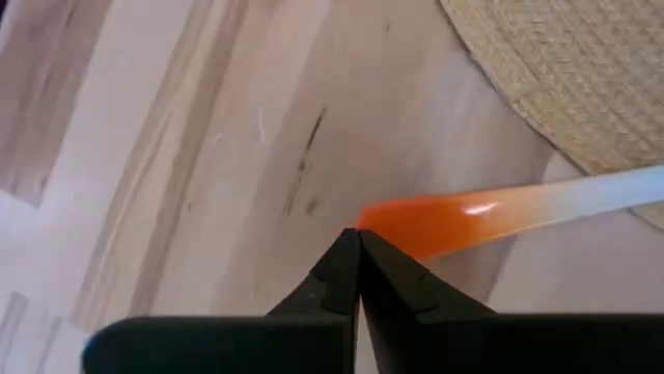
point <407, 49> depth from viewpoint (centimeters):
11.1
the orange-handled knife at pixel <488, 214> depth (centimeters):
10.2
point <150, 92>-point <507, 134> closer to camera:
point <507, 134>
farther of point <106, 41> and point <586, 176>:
point <106, 41>
